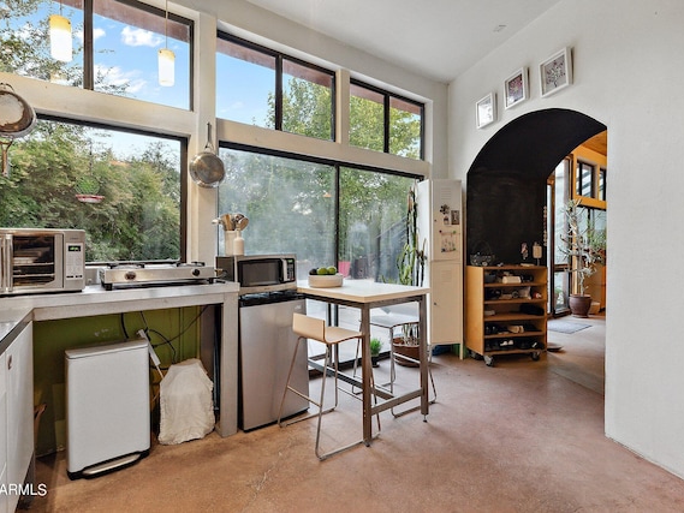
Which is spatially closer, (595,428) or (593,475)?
(593,475)

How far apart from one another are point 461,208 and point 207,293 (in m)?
3.01

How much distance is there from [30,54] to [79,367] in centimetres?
199

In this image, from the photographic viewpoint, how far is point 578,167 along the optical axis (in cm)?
734

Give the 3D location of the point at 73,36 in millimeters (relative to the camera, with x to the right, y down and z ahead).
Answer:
(-1801, -1479, 2568)

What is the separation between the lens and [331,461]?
2.27m

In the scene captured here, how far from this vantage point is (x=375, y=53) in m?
3.94

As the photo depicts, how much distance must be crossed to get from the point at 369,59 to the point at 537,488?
3902mm

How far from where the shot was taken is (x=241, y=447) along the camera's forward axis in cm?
242

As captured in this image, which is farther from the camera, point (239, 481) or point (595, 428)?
point (595, 428)

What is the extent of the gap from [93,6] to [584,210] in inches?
325

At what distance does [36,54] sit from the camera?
2.44 metres

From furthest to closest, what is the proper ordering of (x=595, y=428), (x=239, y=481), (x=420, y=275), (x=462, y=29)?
1. (x=420, y=275)
2. (x=462, y=29)
3. (x=595, y=428)
4. (x=239, y=481)

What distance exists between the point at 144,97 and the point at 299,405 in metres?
2.55

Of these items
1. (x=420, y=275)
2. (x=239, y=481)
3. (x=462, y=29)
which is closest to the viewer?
(x=239, y=481)

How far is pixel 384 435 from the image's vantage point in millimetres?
2581

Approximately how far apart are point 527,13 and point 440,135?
1.54m

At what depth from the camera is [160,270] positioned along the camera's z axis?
93.6 inches

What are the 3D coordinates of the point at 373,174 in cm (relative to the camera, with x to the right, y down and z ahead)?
(35, -92, 427)

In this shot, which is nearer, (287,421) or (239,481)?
(239,481)

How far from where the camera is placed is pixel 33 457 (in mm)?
1917

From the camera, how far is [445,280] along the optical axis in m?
4.25

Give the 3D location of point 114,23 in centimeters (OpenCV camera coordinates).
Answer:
(-162, -166, 272)
